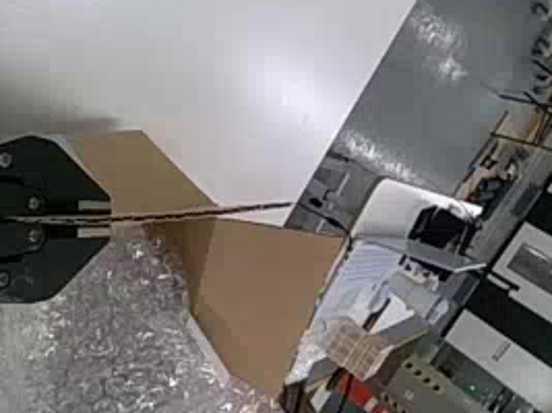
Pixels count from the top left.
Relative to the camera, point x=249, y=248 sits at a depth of 25.2 centimetres.
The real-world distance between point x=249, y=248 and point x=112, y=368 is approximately 10.1 centimetres.
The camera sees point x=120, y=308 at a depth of 25.7 centimetres.
